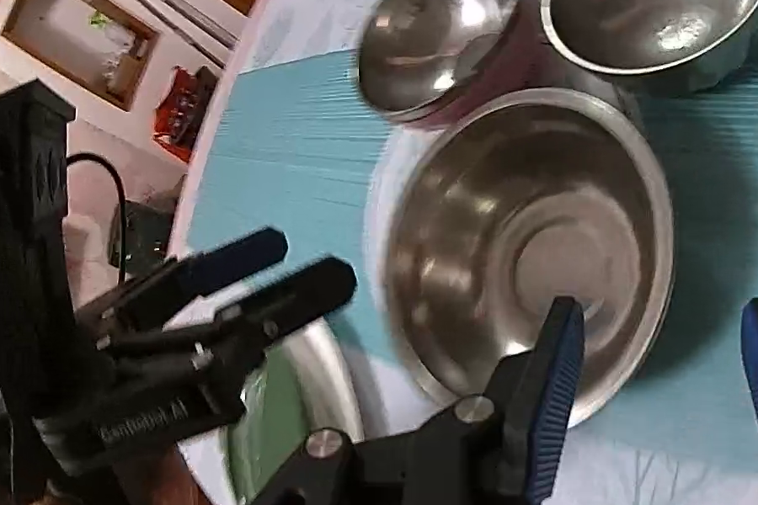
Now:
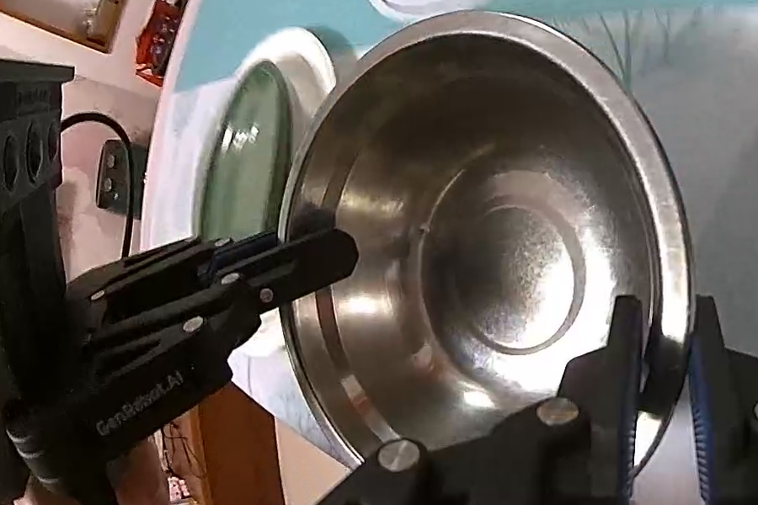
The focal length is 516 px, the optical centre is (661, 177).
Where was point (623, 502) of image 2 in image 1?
on the gripper
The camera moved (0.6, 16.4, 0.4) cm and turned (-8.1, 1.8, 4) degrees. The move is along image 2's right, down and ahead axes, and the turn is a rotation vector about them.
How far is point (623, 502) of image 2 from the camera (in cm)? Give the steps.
Match in image 1: it moves with the camera, so can't triangulate
Estimated depth: about 6.5 cm
